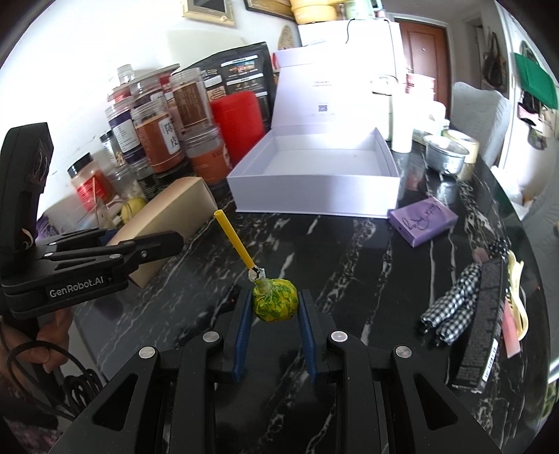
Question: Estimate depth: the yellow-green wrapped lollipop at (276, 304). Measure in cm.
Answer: around 10.5 cm

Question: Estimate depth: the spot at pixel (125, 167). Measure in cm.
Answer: around 32.1 cm

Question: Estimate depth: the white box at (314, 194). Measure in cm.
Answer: around 25.5 cm

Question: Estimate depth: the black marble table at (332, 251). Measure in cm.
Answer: around 22.5 cm

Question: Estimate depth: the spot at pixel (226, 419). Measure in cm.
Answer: around 12.1 cm

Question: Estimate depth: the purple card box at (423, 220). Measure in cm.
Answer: around 20.8 cm

